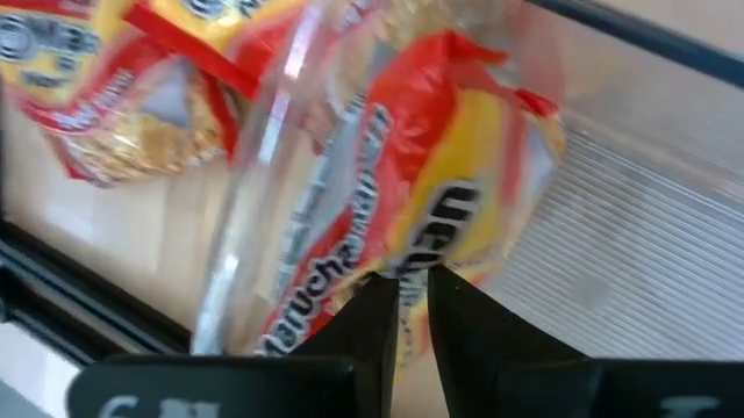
the yellow Maruchan noodle packet @ (x=130, y=114) left/right of gripper: left
finger-to-red Maruchan packet @ (x=437, y=204) gap: 0.027 metres
forward fingertip travel left to the yellow Maruchan noodle packet @ (x=130, y=114): 0.094 metres
